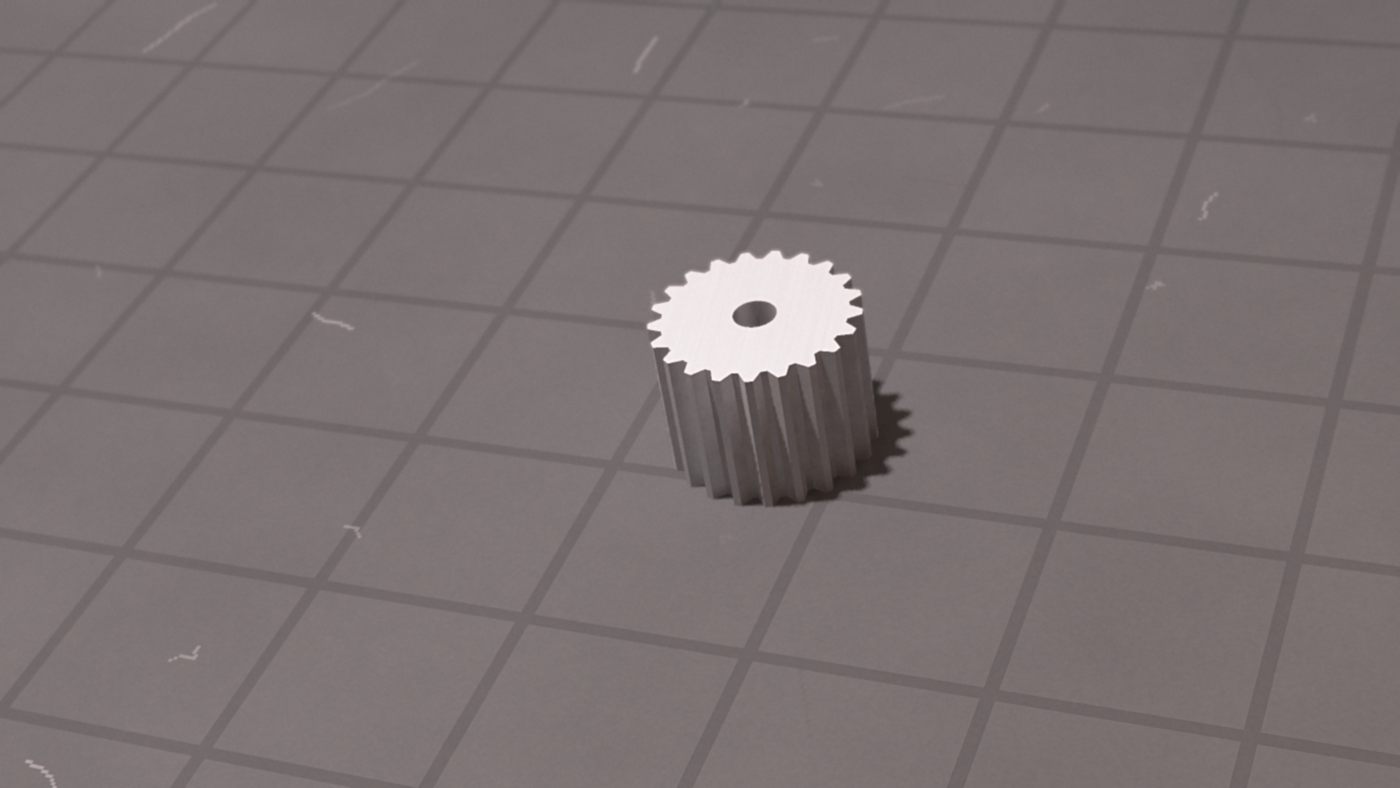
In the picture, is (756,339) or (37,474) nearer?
(756,339)

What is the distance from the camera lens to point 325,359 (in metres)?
0.351

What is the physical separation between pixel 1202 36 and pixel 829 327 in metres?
0.119

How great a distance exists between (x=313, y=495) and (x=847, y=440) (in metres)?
0.076

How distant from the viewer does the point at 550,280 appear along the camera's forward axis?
358mm

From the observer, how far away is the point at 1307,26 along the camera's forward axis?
385mm

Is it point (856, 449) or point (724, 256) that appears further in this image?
point (724, 256)

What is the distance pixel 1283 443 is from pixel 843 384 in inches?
2.30

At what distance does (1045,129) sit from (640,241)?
0.222 feet

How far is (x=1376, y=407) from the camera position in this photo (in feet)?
1.010

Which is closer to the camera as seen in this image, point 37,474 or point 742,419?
point 742,419

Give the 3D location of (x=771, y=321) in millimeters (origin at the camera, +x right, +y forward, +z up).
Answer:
(9, 306, 10)

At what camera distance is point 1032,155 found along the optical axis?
0.367 metres

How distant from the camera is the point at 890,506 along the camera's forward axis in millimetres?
306

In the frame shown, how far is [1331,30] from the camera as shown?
0.383m

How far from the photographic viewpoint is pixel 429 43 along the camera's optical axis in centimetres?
42.4

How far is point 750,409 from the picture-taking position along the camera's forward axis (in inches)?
11.78

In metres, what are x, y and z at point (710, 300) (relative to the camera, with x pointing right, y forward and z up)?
(0.001, 0.311, 0.013)

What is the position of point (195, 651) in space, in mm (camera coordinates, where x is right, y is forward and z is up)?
(-66, 303, -34)

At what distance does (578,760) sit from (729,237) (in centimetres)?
10.9
